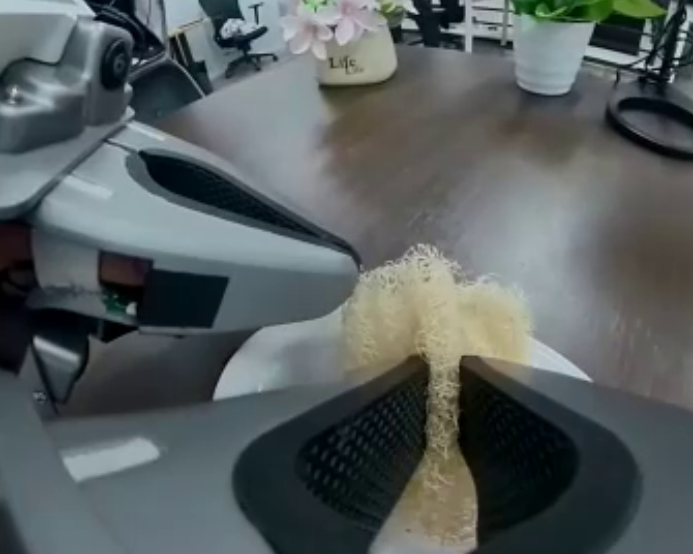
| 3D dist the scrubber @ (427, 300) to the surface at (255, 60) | 177.9 inches |
